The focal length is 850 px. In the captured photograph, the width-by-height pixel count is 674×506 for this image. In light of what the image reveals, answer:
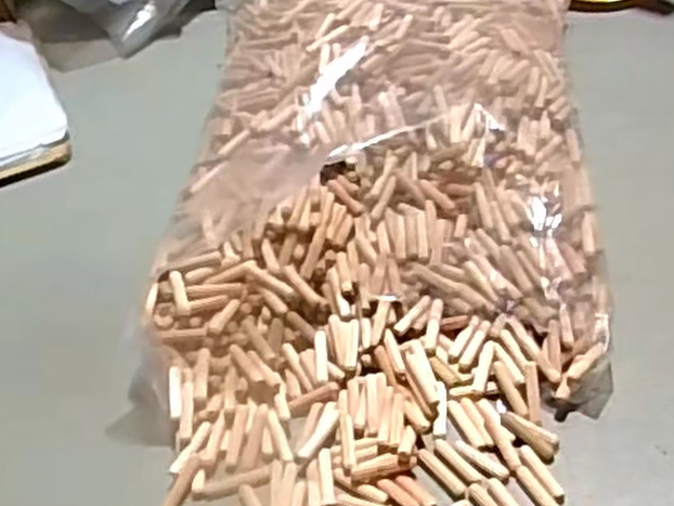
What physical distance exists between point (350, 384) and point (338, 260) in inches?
2.78

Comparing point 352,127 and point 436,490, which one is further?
point 352,127

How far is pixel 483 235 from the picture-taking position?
0.45 meters

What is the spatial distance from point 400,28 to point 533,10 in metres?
0.11

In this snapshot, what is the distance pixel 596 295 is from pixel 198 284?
8.10 inches

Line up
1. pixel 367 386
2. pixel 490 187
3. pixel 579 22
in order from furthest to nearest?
pixel 579 22
pixel 490 187
pixel 367 386

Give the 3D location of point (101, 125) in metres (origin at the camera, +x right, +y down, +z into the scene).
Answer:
(-0.172, -0.096, 0.657)

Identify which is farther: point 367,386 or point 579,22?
point 579,22

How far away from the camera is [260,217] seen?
1.534 feet

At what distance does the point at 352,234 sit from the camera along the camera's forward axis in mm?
467

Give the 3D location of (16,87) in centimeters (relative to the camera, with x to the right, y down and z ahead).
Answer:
(-24.9, -13.2, 70.5)

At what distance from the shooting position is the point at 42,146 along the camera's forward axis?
63.9 centimetres

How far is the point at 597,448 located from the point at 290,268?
0.593 feet

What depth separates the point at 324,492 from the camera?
0.39 metres

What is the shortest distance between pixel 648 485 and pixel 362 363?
0.15m

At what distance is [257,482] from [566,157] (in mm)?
232

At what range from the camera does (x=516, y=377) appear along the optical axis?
1.322ft

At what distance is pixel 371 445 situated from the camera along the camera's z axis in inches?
15.57

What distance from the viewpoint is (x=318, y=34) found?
0.53 m

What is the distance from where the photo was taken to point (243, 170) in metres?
0.48

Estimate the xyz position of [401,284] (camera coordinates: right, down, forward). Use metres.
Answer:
(0.034, 0.016, 0.440)

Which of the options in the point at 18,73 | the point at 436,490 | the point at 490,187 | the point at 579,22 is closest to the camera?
the point at 436,490

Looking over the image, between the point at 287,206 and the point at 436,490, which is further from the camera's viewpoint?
the point at 287,206
